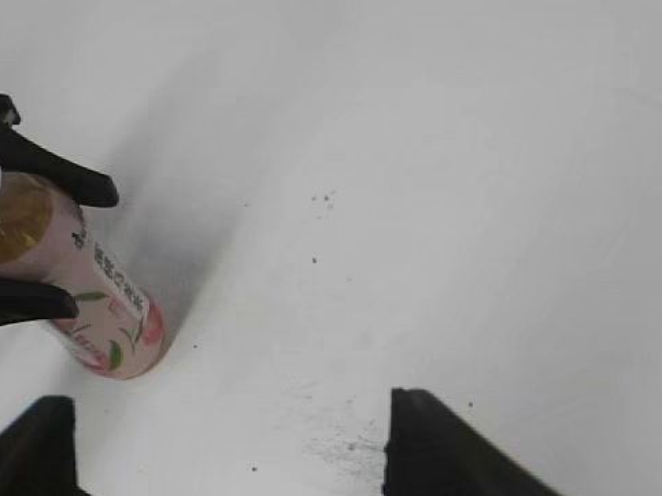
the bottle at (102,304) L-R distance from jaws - left by 6.8 cm
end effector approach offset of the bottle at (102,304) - 24.2 cm
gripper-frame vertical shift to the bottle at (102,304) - down by 8.2 cm
